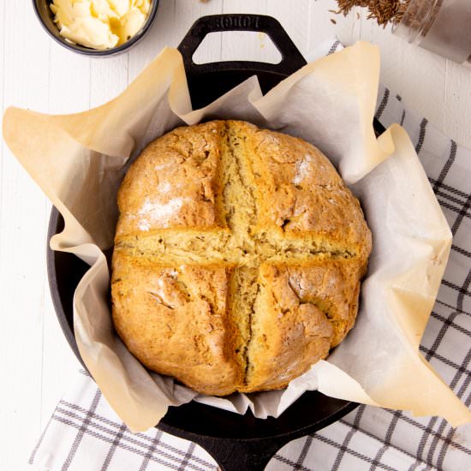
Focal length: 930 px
Width-wise, the irish soda bread loaf comes in at 8.7 inches.
Relative to the camera, the black skillet handle seen at <235, 70> sits at a depth of 31.2 inches.
